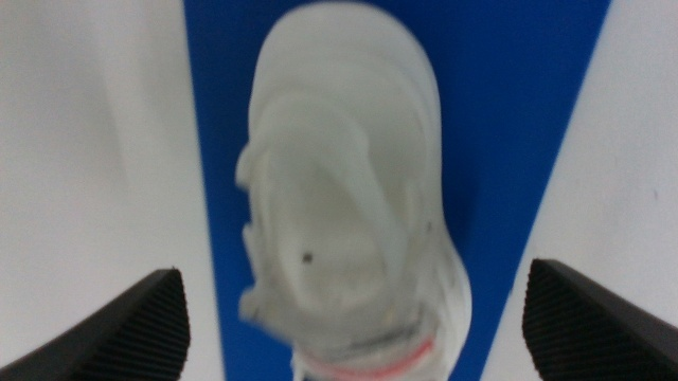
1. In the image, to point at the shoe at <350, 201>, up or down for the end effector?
up
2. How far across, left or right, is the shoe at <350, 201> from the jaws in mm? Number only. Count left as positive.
+3
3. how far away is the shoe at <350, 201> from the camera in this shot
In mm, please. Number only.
126
